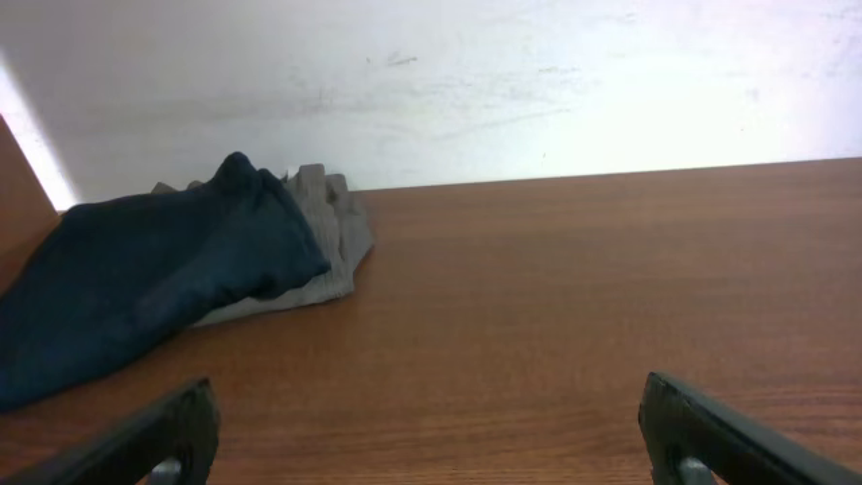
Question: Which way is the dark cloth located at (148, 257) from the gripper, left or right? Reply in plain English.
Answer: From the hand's current position, the dark cloth located at (148, 257) is to the left.

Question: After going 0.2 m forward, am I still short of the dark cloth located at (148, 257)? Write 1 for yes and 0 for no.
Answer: 1

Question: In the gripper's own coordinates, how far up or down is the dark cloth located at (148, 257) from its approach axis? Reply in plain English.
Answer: The up/down move of the end effector in its own frame that lines it up with the dark cloth located at (148, 257) is 0.116 m down.

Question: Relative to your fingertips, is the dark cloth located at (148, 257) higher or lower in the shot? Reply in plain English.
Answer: The dark cloth located at (148, 257) is higher in the shot.

